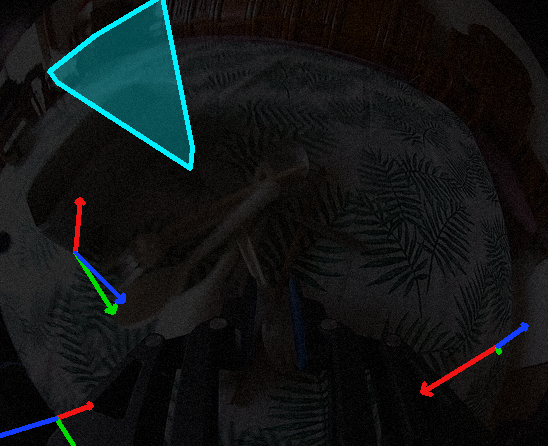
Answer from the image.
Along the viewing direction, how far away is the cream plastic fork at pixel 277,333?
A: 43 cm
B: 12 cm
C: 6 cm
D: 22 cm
B: 12 cm
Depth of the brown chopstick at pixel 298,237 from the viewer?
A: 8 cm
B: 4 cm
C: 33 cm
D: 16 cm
D: 16 cm
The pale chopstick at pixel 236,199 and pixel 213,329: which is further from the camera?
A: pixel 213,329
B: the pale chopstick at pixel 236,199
B: the pale chopstick at pixel 236,199
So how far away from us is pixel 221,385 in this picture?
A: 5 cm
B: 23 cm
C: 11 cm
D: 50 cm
C: 11 cm
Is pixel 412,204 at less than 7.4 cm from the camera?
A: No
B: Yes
A: No
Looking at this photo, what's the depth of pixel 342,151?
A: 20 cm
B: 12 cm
A: 20 cm
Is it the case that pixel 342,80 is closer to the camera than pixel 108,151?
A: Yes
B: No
B: No
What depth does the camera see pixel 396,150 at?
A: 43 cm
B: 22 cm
B: 22 cm
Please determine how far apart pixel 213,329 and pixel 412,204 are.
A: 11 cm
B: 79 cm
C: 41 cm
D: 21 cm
D: 21 cm
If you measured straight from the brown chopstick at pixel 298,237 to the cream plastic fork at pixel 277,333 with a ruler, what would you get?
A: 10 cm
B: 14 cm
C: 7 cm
C: 7 cm
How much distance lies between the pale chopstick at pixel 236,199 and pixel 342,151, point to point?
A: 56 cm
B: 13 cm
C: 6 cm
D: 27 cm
B: 13 cm
